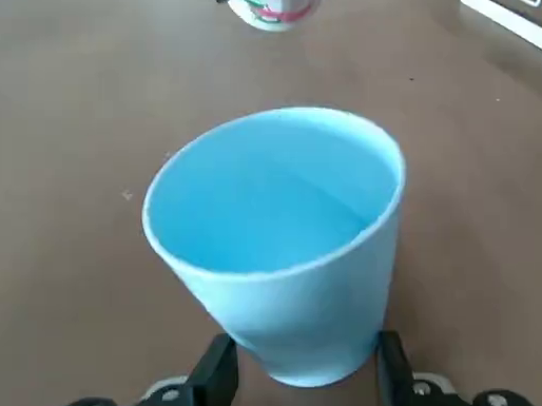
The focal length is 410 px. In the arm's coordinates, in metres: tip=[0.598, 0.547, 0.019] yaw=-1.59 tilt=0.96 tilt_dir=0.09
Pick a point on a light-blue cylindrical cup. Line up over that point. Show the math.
Light-blue cylindrical cup: pixel (272, 213)
Going straight down, the gripper lands at: (317, 362)
Gap right in the image ≈ -0.008 m
Gap up in the image ≈ 0.030 m
Image right, in the arm's axes = (cos(yaw), sin(yaw)) = (cos(-1.59), sin(-1.59)) = (-0.019, -1.000)
Image up, in the arm's axes = (-sin(yaw), cos(yaw)) = (1.000, -0.019)
Move = gap right × image right + gap up × image up = -0.008 × (-0.019, -1.000) + 0.030 × (1.000, -0.019) = (0.030, 0.007) m
Goal = tip + move = (0.598, 0.547) + (0.030, 0.007) = (0.628, 0.554) m
Distance to move = √(0.030² + 0.007²) = 0.031 m
Already lined up (within 0.02 m)? 0.031 ≥ 0.02, so no
